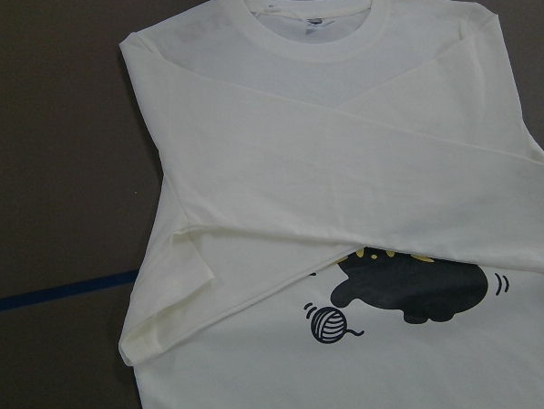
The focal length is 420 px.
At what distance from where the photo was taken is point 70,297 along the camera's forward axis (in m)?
0.35

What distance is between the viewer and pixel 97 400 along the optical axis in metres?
0.33

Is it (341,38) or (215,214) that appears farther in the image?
(341,38)

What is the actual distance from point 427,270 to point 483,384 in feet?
0.35

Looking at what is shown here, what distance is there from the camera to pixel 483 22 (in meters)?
0.53

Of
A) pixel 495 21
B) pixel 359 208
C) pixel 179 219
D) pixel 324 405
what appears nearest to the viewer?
pixel 324 405

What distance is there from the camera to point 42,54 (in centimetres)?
42.5

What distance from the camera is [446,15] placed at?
525 mm

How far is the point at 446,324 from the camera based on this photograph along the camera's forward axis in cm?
38.4

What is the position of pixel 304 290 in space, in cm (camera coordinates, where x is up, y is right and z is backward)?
(-7.7, 2.9, -37.5)

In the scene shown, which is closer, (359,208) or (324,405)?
(324,405)

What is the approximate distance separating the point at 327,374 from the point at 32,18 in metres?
0.45

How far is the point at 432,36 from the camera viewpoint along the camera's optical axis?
20.05 inches

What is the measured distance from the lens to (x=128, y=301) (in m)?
0.35

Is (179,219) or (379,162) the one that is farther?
(379,162)

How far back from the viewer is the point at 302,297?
0.37 meters

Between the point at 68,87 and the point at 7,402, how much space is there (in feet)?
0.92

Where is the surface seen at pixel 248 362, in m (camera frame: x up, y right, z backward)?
(-0.131, -0.020, -0.349)

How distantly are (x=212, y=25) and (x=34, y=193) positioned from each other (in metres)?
0.25

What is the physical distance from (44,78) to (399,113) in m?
0.36

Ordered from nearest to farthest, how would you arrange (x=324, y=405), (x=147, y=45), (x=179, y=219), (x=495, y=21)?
(x=324, y=405) → (x=179, y=219) → (x=147, y=45) → (x=495, y=21)

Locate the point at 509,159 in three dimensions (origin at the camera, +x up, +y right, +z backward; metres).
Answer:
(0.049, 0.258, -0.458)

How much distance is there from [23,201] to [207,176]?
0.527 ft
